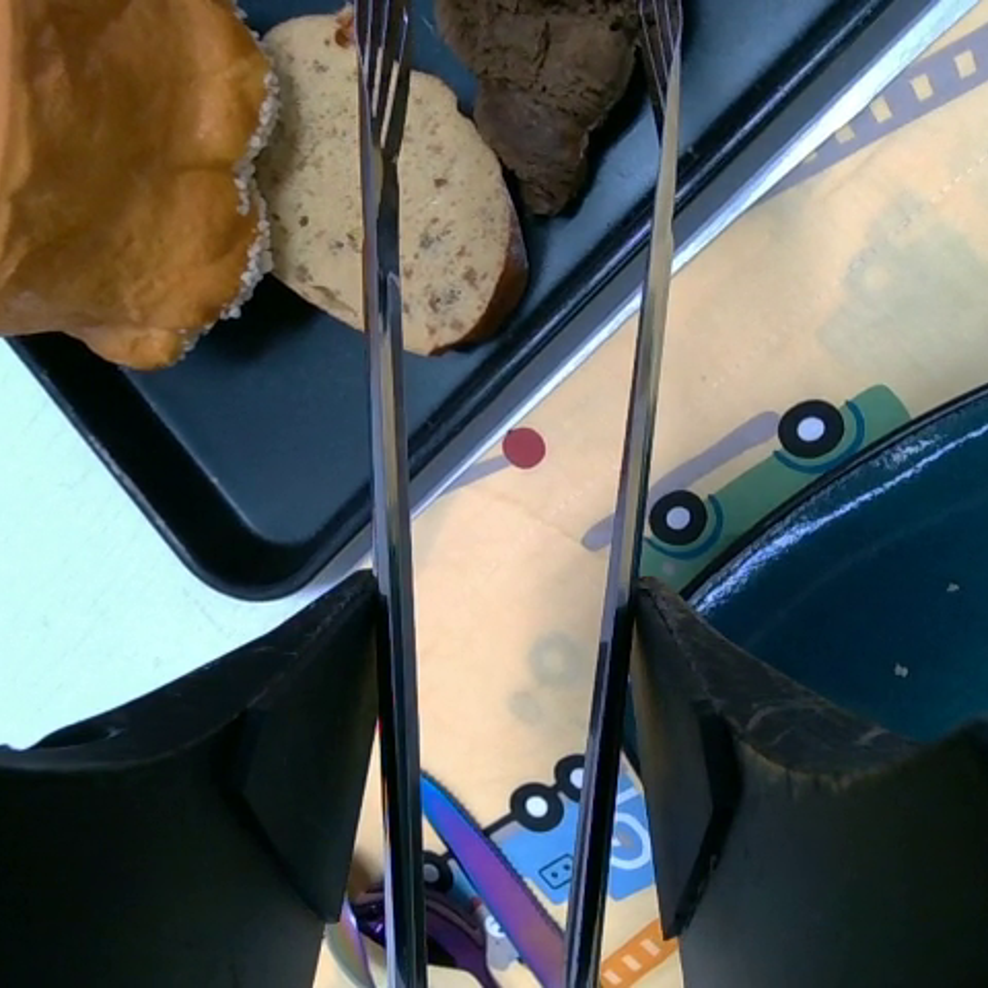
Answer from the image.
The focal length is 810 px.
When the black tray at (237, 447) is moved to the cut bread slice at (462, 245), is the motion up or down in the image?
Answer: up
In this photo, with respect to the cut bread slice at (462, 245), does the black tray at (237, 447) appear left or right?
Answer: left
